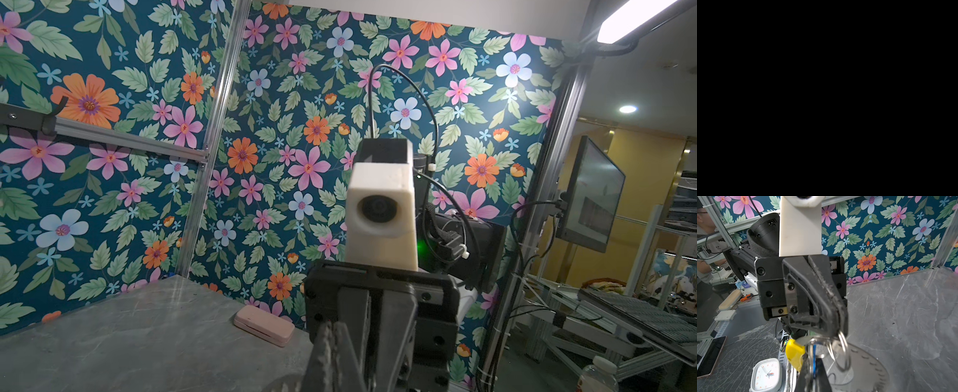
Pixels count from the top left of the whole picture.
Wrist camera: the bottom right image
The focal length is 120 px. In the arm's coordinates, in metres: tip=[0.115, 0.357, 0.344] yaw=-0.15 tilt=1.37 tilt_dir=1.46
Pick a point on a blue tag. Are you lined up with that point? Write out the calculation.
Blue tag: at (814, 362)
Spot straight below the gripper: (810, 364)
Offset right in the picture ≈ 0.007 m
Offset up in the picture ≈ -0.007 m
Picture right, in the arm's axes = (cos(yaw), sin(yaw)) = (cos(-0.15), sin(-0.15)) = (0.989, -0.149)
Picture up, in the arm's axes = (-sin(yaw), cos(yaw)) = (0.149, 0.989)
Move = offset right × picture right + offset up × picture up = 0.007 × (0.989, -0.149) + (-0.007) × (0.149, 0.989) = (0.006, -0.008) m
Goal = tip + move = (0.115, 0.357) + (0.006, -0.008) = (0.121, 0.349) m
Distance to move = √(0.006² + (-0.008)²) = 0.010 m
Lined up (within 0.02 m)? 0.010 < 0.02, so yes
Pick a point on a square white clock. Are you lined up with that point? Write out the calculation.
Square white clock: at (766, 377)
Spot straight below the gripper: (810, 364)
Offset right in the picture ≈ -0.205 m
Offset up in the picture ≈ 0.106 m, after correcting for the viewing angle (in raw pixels, the point is below the landing spot)
Picture right, in the arm's axes = (cos(yaw), sin(yaw)) = (cos(-0.15), sin(-0.15)) = (0.989, -0.149)
Picture up, in the arm's axes = (-sin(yaw), cos(yaw)) = (0.149, 0.989)
Move = offset right × picture right + offset up × picture up = -0.205 × (0.989, -0.149) + 0.106 × (0.149, 0.989) = (-0.187, 0.135) m
Goal = tip + move = (0.115, 0.357) + (-0.187, 0.135) = (-0.072, 0.492) m
Distance to move = √((-0.187)² + 0.135²) = 0.231 m
Lined up (within 0.02 m)? 0.231 ≥ 0.02, so no
